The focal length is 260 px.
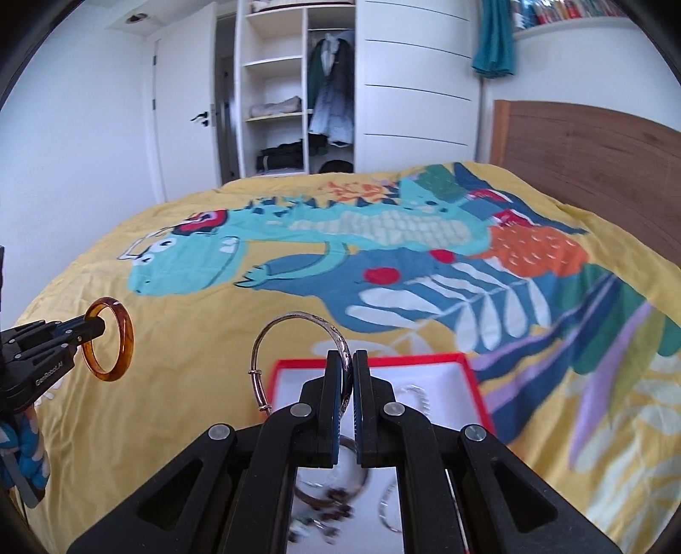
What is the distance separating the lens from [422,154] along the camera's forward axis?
1335 mm

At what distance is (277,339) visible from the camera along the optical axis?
332 mm

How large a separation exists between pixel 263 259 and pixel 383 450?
0.485 metres

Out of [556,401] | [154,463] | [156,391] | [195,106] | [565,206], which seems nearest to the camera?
[154,463]

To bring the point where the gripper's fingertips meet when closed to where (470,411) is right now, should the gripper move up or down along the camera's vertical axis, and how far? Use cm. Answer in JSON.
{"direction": "down", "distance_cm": 8.6}

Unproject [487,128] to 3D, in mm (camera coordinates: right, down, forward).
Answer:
(828, -954, 1165)

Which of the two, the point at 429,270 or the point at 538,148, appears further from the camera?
the point at 538,148

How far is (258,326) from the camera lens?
0.350m

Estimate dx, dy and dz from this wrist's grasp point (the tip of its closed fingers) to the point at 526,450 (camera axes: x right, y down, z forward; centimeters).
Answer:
(18.0, 12.3, 5.1)

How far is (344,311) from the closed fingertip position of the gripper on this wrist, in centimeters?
24.4

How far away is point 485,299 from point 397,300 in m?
0.149

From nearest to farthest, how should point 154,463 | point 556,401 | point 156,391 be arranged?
point 154,463 < point 556,401 < point 156,391

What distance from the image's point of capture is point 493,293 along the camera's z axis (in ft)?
1.287

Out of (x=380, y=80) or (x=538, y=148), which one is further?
(x=380, y=80)

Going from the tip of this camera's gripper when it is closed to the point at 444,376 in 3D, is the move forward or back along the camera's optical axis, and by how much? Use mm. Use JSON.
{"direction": "forward", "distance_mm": 146}

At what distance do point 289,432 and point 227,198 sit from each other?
3.305 feet

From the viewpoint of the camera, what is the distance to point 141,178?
1635 millimetres

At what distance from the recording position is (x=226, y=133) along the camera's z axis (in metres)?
1.528

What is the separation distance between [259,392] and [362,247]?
0.419 m

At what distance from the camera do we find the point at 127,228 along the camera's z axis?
758 millimetres

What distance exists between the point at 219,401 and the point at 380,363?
0.188 meters

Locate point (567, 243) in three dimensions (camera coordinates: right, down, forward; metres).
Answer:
(0.439, -0.093, 0.377)

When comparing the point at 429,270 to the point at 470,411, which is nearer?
the point at 470,411

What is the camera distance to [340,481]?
0.191 meters

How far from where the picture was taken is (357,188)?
2.993 ft

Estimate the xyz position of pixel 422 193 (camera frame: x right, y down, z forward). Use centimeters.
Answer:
(26.7, -34.1, 85.3)

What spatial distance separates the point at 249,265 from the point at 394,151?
1211 mm
